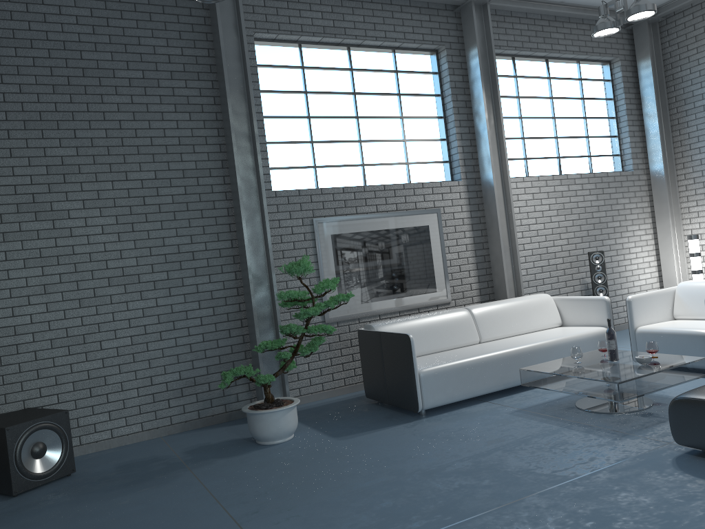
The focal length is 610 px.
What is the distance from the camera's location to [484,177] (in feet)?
21.7

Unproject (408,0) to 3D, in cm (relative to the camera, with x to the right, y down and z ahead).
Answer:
(60, -281, 650)

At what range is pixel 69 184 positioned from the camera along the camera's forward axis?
16.1 ft

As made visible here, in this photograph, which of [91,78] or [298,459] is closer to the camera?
[298,459]

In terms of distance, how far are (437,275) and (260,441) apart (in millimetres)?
2773

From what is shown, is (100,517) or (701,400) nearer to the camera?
(701,400)

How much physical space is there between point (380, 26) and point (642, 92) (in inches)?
151

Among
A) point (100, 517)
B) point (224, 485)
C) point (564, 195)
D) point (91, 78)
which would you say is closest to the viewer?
point (100, 517)

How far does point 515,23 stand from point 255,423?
5.49 meters

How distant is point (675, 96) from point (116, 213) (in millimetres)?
6960

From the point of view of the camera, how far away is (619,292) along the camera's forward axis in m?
7.73

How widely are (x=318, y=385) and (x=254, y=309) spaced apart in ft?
3.53

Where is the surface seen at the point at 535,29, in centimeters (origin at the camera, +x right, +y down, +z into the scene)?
(220, -282, 731)

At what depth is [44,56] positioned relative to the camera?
4.87 metres

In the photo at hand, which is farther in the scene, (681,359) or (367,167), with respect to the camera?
(367,167)

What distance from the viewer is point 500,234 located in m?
6.51

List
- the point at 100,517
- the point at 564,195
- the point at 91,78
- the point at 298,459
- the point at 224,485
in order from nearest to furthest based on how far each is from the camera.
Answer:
the point at 100,517, the point at 224,485, the point at 298,459, the point at 91,78, the point at 564,195

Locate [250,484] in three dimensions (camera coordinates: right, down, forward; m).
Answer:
(-0.62, 1.33, 3.68)

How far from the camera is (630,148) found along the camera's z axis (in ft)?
26.2

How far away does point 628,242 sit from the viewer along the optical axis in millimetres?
7849

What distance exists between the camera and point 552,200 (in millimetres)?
7288

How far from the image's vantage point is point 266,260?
5392mm

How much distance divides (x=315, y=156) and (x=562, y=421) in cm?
342
